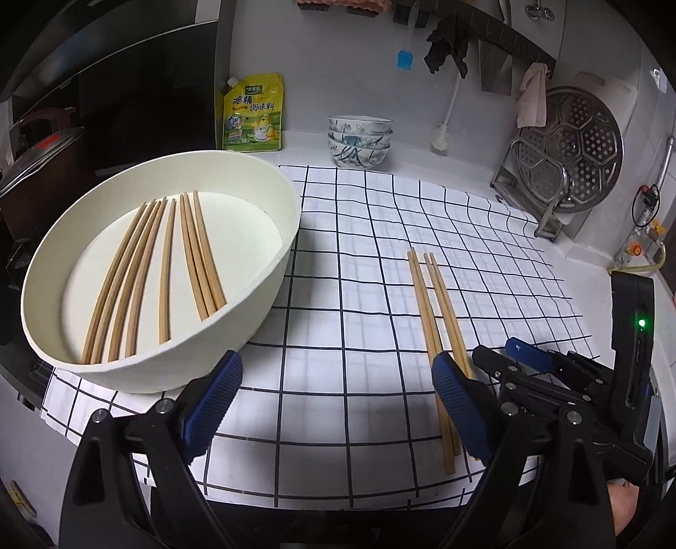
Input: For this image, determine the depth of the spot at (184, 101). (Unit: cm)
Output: It's 34.0 centimeters away.
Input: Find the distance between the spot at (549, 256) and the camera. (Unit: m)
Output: It's 0.382 meters away.
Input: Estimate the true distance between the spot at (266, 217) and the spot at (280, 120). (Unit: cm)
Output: About 32.0 centimeters, straight-line.
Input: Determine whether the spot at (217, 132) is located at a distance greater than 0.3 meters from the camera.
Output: yes
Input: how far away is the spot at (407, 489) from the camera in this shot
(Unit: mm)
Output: 132 millimeters.
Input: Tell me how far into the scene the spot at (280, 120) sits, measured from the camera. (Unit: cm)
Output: 45.2 centimeters.
